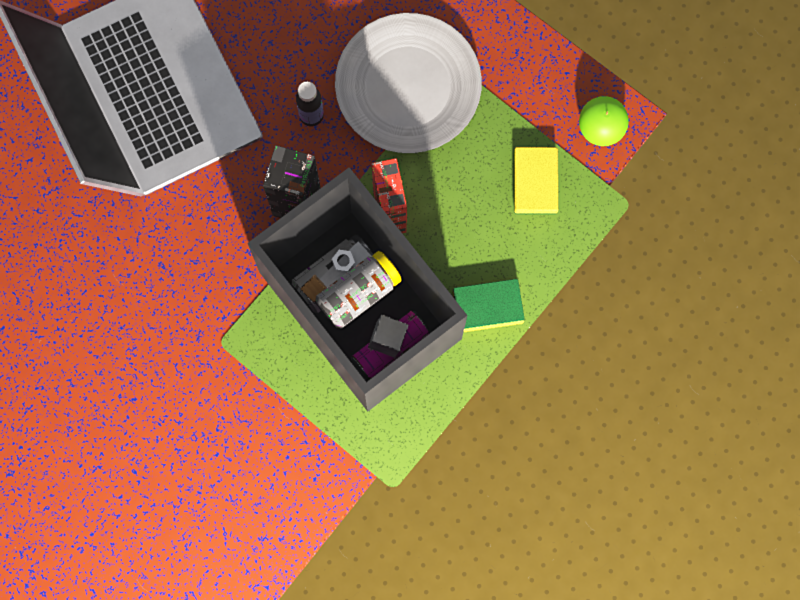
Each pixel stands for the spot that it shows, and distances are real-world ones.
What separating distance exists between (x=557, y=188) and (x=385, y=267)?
1.254 ft

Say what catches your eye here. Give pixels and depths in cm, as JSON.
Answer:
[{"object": "sponge", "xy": [535, 180], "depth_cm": 267.9}, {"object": "bottle", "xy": [309, 104], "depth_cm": 262.5}]

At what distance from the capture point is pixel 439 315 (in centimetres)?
259.8

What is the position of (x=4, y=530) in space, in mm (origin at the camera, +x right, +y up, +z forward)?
(-650, -379, 2593)

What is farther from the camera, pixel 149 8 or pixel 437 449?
pixel 437 449

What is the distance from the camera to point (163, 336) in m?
2.655

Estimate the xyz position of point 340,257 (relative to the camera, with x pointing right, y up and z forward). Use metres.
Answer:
(-0.098, 0.070, 2.606)

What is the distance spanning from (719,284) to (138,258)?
1460mm

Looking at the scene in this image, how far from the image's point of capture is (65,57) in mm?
2687

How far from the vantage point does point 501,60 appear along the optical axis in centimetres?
275.0

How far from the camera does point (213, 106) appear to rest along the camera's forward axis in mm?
2721

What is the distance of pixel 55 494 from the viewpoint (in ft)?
8.544

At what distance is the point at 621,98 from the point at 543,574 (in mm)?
1179

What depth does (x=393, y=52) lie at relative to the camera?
2.746 meters

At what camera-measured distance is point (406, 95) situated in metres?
2.730

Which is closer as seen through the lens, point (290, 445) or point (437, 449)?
point (290, 445)

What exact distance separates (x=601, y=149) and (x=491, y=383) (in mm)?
925
